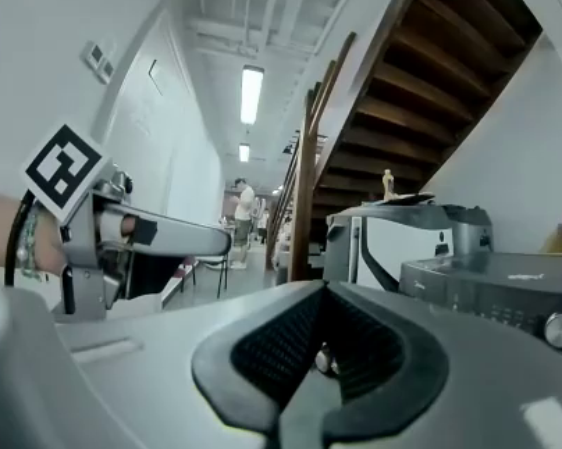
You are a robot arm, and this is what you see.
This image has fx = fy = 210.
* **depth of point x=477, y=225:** 1060 millimeters
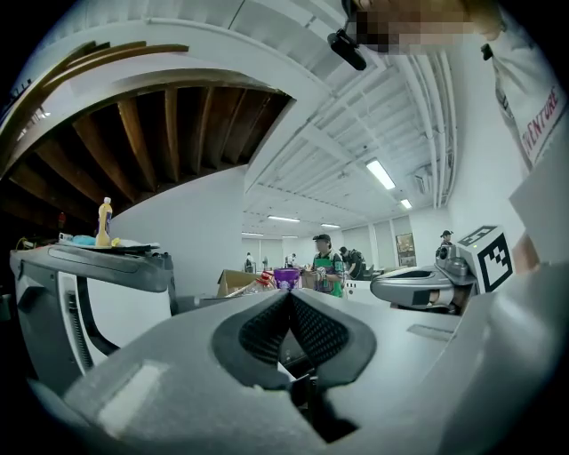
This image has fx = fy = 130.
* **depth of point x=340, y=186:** 2781 millimeters
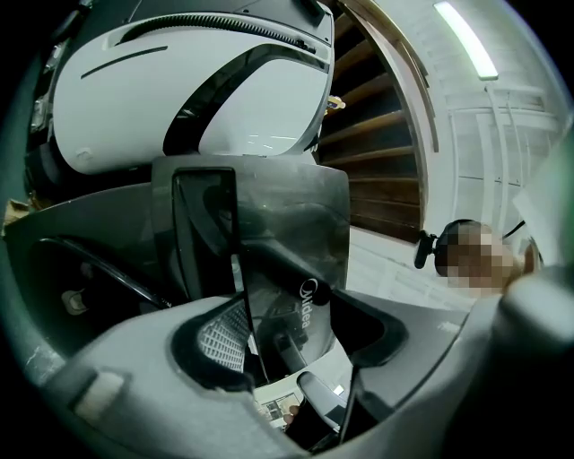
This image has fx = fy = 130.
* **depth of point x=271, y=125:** 332 millimeters
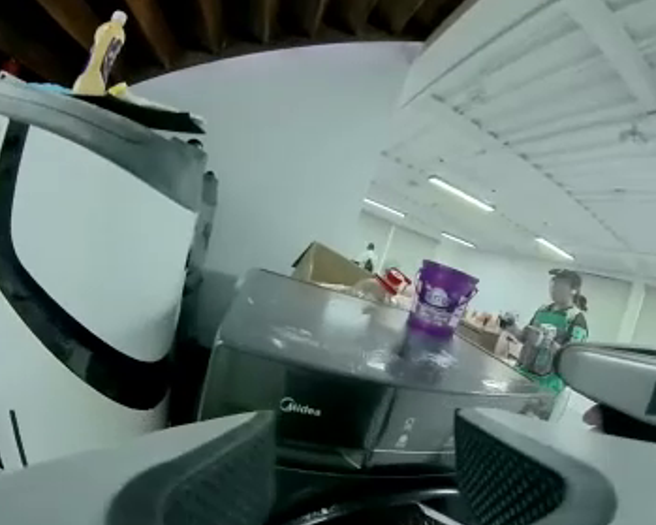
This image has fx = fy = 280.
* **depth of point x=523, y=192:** 3234 millimeters
